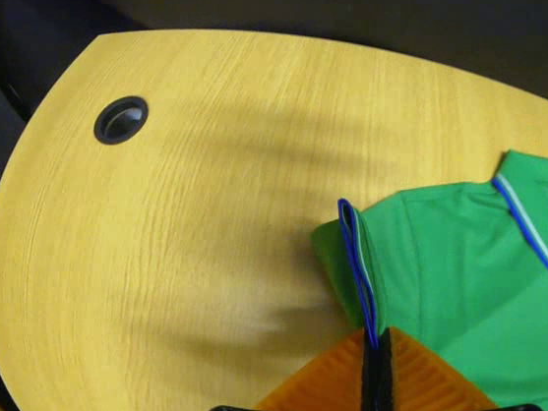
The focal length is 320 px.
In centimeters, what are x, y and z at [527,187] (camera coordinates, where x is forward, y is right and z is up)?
(19.8, 20.7, 1.8)

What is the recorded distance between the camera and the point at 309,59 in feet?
0.789

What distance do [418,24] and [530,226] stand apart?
0.227 m

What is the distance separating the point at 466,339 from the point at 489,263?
0.225 ft

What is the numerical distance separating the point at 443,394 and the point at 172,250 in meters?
0.167

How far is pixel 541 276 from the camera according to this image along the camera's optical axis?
17.8 cm

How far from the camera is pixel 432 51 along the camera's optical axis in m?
0.242

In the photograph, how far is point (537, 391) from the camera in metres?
0.143

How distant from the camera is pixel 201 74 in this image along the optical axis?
9.20 inches

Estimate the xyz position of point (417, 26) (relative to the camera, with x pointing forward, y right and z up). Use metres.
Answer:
(0.218, 0.113, 0.186)

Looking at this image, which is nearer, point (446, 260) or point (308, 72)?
point (446, 260)

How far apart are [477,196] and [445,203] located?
30 millimetres

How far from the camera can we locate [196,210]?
7.80 inches

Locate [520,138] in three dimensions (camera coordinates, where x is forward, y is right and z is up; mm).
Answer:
(217, 220, 74)

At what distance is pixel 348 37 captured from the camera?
25.6 centimetres

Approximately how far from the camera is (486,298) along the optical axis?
17.9 cm

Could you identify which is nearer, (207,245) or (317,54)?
(207,245)

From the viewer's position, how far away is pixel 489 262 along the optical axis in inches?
7.40

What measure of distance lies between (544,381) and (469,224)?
17.4cm

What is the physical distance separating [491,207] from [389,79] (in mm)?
151

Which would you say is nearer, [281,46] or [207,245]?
[207,245]
